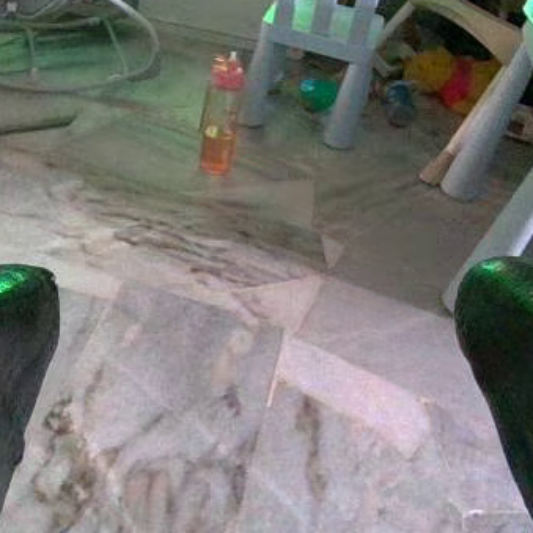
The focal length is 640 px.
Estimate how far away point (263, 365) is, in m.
1.081
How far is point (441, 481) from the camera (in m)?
0.967
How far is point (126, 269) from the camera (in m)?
1.206
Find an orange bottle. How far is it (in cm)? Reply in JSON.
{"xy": [219, 118], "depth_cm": 141.6}
